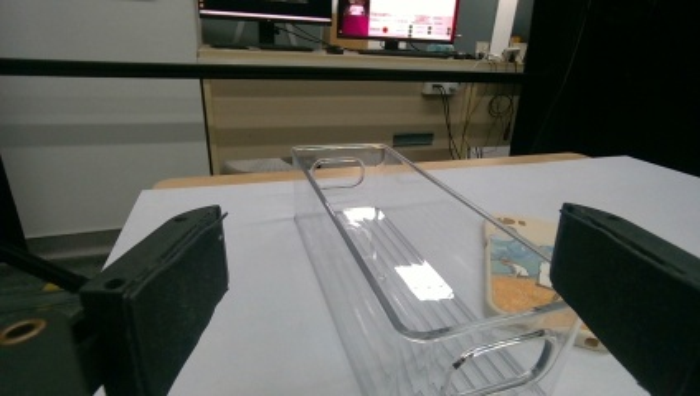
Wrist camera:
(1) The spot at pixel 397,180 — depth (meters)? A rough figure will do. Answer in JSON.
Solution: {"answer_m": 0.35}
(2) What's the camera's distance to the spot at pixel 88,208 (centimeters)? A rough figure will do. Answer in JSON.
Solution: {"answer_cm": 133}
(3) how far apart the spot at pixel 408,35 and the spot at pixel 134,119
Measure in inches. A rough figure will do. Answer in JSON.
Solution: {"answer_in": 52}
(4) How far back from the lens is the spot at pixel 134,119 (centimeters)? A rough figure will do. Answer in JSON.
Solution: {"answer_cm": 128}
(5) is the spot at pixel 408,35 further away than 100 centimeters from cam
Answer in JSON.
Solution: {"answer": true}
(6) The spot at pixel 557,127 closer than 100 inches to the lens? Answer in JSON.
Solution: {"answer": true}
